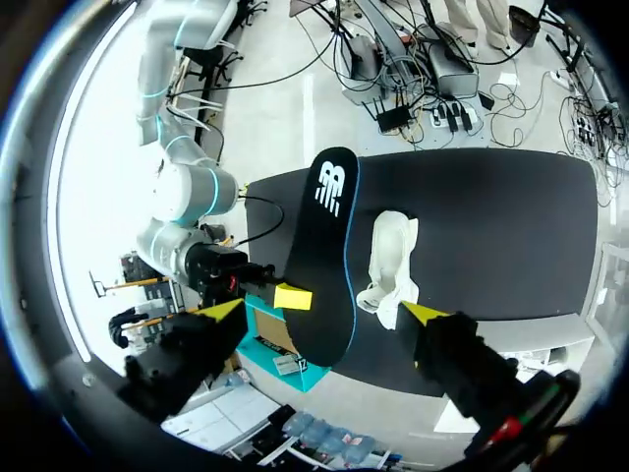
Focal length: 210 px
What's the distance to the surface at (175, 217) from the camera position? Answer: 29.6 centimeters
I want to know how far the surface at (160, 230) is from the camera. Answer: 28.0 centimeters
Estimate the distance from the camera to the insole at (330, 236). Answer: 21.4 centimeters
